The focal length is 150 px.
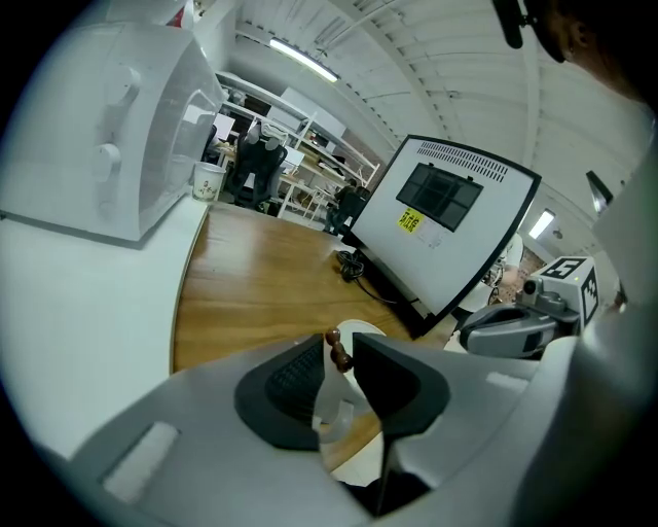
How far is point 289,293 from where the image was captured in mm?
269

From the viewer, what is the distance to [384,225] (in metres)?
0.458

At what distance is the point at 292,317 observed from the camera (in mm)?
230

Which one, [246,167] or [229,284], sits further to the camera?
[246,167]

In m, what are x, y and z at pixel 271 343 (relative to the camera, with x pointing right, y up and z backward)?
(-0.077, -0.103, -0.179)

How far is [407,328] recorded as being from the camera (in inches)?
14.65

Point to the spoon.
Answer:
(334, 350)

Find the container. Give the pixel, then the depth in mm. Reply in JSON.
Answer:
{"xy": [351, 327], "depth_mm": 145}

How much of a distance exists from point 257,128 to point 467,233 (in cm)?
167.2

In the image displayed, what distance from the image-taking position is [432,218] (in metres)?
0.347

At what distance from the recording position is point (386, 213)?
45.7 cm

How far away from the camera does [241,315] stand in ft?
0.608

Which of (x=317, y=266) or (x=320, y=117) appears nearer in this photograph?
(x=317, y=266)

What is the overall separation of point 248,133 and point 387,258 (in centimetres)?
152.7

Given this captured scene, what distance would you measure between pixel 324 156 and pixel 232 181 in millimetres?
2144

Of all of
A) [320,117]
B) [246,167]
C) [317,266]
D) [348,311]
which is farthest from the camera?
[320,117]

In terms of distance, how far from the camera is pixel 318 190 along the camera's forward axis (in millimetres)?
3117

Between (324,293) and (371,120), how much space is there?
4128 mm

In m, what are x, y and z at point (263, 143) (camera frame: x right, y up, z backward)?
(-0.620, 1.086, -1.145)
